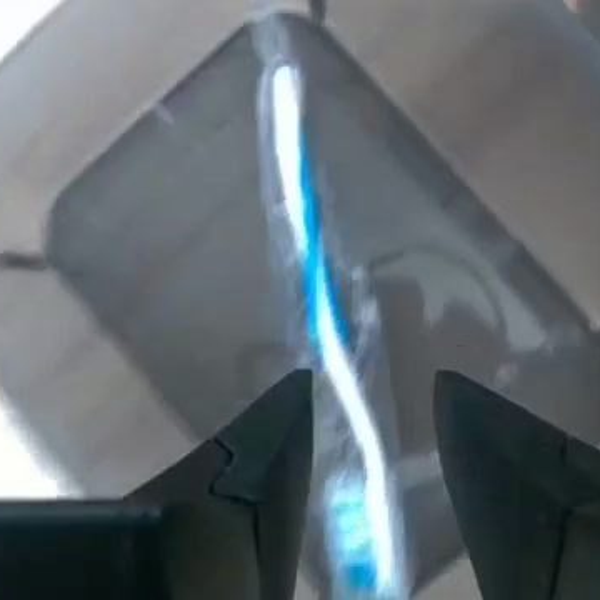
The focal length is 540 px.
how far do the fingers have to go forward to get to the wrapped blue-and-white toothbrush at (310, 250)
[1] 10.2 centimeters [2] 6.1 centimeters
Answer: [2]
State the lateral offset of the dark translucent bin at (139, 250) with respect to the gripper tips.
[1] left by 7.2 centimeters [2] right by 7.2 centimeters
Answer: [1]
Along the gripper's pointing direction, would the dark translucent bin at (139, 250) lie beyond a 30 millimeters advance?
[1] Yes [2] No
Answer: [1]
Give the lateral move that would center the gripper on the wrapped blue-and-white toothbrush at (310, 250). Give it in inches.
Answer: left by 0.6 inches
